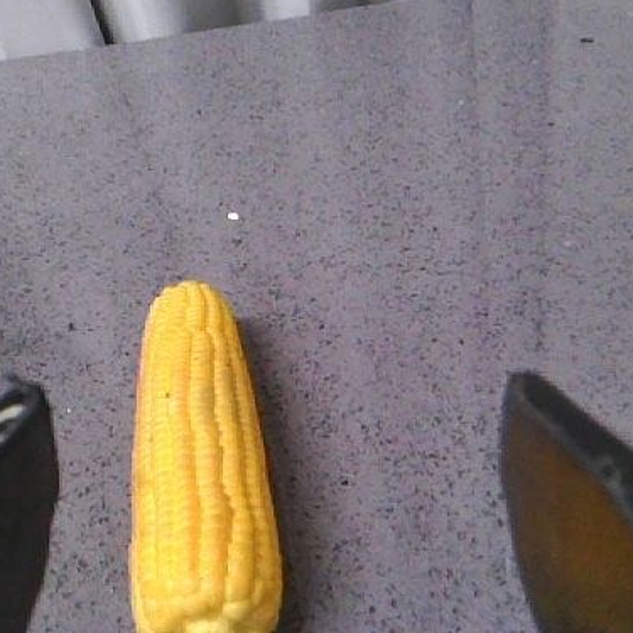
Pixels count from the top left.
Operator: The corn near (x=203, y=547) sideways from the fingers: how far?
Robot: left by 20 millimeters
Operator: How far in the gripper's pointing direction does the corn near (x=203, y=547) lie beyond the fingertips?
Robot: 108 millimeters
Operator: how far is the corn near (x=203, y=547) off the gripper line vertically in the hand cam
Robot: down by 119 millimeters
